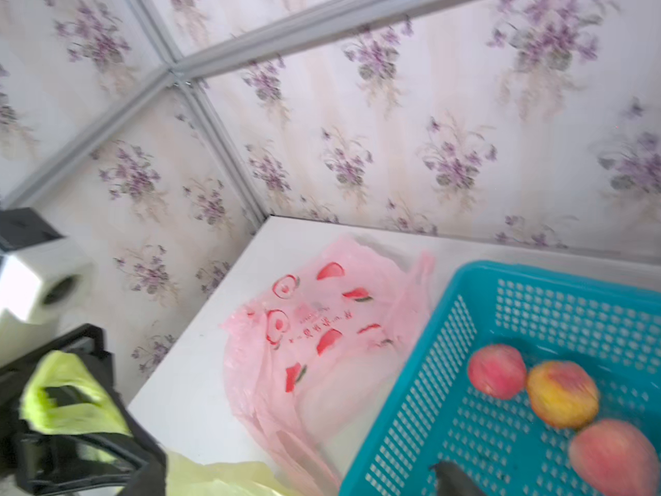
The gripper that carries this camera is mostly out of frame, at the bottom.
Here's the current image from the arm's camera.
**does the gripper need to shift left to line up with the peach at (612, 454)
Yes or no?**
no

**Advance the TCP 10 inches along its approach direction: would it remain short of the peach at (612, 454)? Yes or no?**
no

